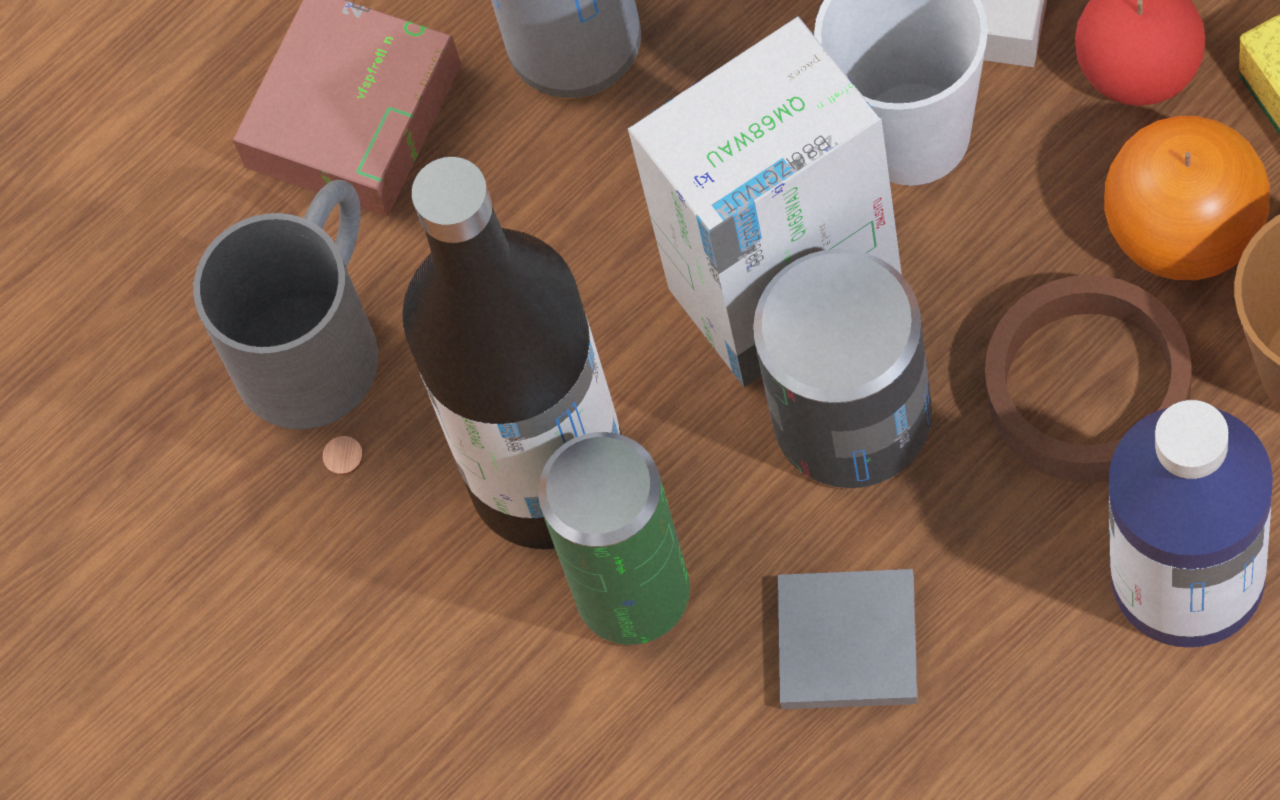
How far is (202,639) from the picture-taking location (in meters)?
1.911

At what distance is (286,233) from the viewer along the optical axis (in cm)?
190.5

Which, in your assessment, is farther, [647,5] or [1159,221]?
[647,5]

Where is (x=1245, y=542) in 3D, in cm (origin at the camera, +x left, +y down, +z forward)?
(-25.8, 6.1, 175.7)

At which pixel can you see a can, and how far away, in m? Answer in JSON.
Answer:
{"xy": [615, 537], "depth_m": 1.765}

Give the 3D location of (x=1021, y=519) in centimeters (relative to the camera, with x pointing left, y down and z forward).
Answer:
(-17.4, 5.5, 188.8)

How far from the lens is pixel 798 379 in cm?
180.8

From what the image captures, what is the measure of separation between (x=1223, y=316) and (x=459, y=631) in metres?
0.383

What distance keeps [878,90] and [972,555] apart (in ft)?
0.786

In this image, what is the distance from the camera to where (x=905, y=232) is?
1952 mm

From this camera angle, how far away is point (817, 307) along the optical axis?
5.973ft

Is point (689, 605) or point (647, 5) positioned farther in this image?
point (647, 5)

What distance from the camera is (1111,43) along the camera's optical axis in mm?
1921

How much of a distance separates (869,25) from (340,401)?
303 mm

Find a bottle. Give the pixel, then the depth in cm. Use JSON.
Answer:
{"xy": [1189, 524], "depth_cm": 174.0}

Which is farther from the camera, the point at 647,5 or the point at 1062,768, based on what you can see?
the point at 647,5

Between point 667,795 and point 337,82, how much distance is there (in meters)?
0.387

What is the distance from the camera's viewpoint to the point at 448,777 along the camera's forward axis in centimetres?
187.1

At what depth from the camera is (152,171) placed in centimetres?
201.0
